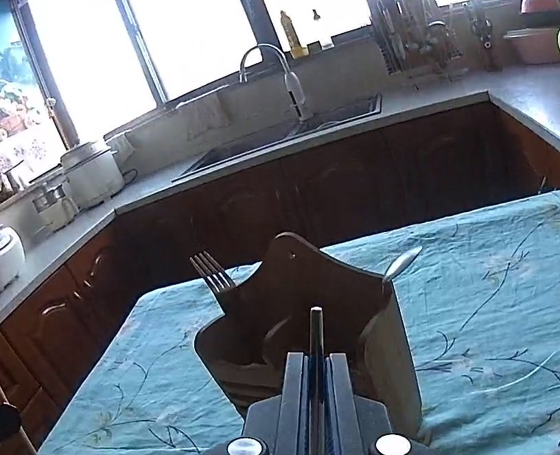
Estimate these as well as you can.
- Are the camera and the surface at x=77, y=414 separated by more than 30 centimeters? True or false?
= true
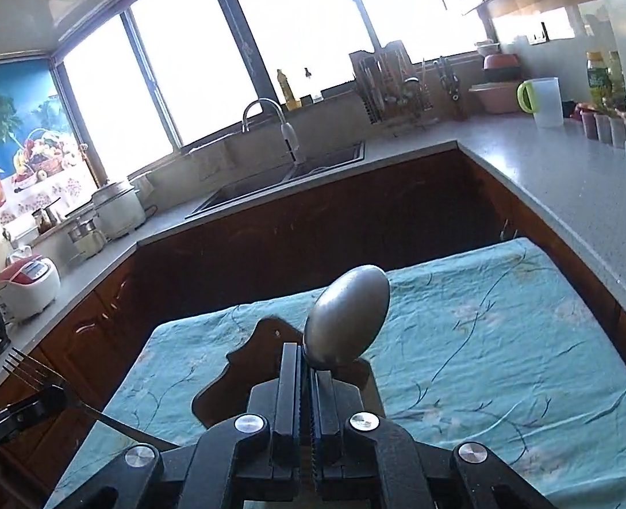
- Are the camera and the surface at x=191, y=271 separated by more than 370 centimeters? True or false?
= false
